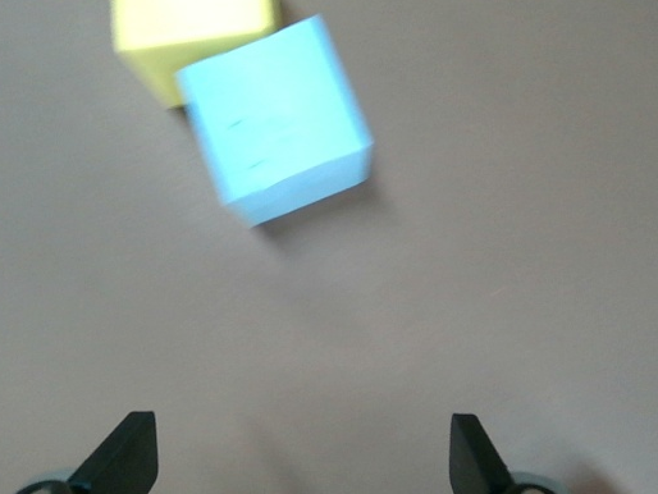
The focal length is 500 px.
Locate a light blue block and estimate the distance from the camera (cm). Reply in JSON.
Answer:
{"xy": [277, 118], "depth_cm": 19.9}

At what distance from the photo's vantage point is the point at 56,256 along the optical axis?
0.26 meters

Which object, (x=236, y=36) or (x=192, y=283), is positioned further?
(x=192, y=283)

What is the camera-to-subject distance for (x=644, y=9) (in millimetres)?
260

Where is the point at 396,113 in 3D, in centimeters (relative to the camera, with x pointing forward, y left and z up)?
(25.9, -3.5, 7.0)

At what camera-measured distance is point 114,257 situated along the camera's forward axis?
0.839ft

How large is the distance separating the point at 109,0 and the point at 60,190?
0.11 metres

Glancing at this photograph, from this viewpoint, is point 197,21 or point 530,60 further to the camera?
point 530,60

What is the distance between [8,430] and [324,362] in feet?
0.53

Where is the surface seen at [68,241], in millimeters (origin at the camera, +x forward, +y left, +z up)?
(258, 135, 3)

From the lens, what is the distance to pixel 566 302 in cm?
24.4

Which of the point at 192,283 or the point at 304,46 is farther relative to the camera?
the point at 192,283

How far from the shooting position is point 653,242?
246 millimetres

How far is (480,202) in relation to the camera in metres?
0.25

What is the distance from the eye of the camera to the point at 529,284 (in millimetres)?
246

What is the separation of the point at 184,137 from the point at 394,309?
141 mm

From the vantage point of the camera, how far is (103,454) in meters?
0.11

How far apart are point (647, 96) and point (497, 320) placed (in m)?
0.14
